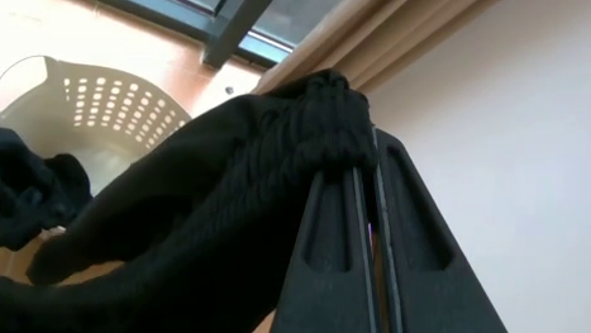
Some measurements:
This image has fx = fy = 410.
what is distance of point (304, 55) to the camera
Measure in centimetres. Roughly 108.4 cm.
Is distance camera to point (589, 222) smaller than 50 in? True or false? True.
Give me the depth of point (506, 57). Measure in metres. 0.805 m from the camera.
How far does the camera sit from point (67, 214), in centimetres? Roughly 80.5 cm from the viewpoint.
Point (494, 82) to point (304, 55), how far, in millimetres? Just about 484 mm.
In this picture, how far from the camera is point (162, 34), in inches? Close to 48.9 in.
